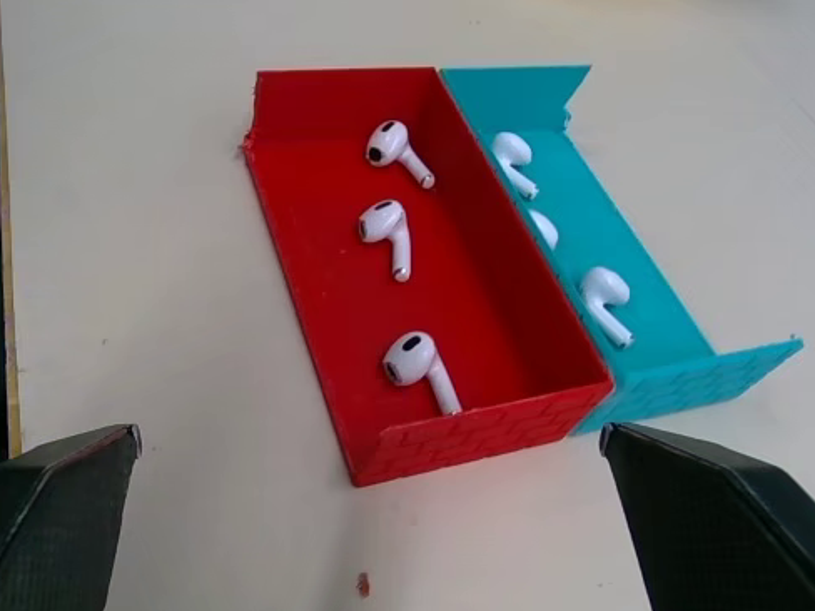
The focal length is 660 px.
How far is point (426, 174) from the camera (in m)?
0.278
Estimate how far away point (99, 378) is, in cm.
21.7
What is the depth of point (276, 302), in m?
0.243
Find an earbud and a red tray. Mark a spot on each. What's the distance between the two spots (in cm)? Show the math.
Earbud: at (413, 358), depth ≈ 22.0 cm
Red tray: at (528, 374), depth ≈ 23.9 cm
Gap across the image ≈ 4.4 cm
Depth gap = 23.9 - 22.0 = 1.9 cm
Total distance = √(gap across the image² + depth gap²) = √(4.4² + 1.9²) = 4.8 cm
